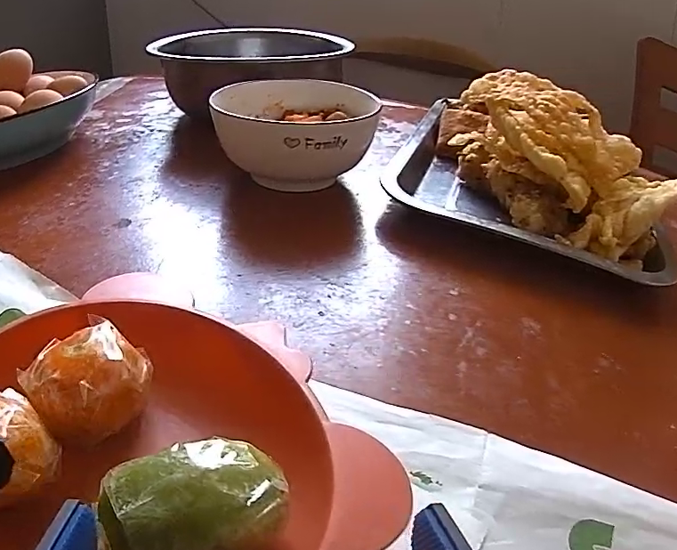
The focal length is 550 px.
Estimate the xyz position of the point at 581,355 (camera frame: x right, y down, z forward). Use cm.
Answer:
(12.3, 3.5, 25.4)

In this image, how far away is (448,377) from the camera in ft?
0.757

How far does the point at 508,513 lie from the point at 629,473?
67mm

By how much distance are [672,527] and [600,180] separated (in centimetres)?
22.9

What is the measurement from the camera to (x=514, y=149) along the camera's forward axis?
0.354m

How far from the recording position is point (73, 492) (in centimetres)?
15.7

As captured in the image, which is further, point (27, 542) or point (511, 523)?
point (511, 523)

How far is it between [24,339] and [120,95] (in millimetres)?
466

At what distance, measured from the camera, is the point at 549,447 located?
203 millimetres

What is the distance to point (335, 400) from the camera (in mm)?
212

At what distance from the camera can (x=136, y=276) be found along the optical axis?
8.85 inches

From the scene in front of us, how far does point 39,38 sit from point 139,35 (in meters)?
0.278

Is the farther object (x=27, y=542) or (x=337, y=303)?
(x=337, y=303)

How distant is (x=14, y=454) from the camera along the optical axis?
0.137 metres

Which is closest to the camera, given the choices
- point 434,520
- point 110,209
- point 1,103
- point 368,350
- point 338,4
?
point 434,520

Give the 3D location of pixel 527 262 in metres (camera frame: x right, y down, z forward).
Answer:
(0.115, -0.010, 0.320)

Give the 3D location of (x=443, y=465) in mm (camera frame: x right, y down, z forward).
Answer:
(40, 67, 187)

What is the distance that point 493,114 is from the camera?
366mm

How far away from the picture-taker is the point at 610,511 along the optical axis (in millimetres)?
168

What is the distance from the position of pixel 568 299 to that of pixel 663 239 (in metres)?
0.117

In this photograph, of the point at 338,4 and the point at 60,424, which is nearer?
the point at 60,424

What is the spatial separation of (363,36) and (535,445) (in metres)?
1.078

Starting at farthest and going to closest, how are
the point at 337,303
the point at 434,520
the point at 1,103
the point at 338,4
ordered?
the point at 338,4 > the point at 1,103 > the point at 337,303 > the point at 434,520
